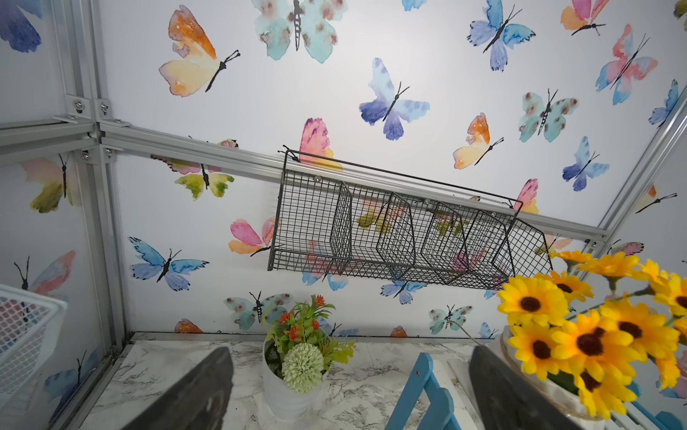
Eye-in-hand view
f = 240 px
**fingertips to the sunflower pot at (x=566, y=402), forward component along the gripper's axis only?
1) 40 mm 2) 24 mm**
1)

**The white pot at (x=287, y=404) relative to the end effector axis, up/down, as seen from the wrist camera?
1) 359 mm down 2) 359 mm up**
1)

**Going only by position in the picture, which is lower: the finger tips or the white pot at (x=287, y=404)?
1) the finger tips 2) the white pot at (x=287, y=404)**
2)

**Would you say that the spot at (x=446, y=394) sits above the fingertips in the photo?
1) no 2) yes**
1)

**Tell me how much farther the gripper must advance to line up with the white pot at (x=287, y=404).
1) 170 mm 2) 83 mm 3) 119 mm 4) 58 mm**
1)

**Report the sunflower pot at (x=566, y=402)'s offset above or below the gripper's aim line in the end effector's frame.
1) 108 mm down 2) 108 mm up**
1)

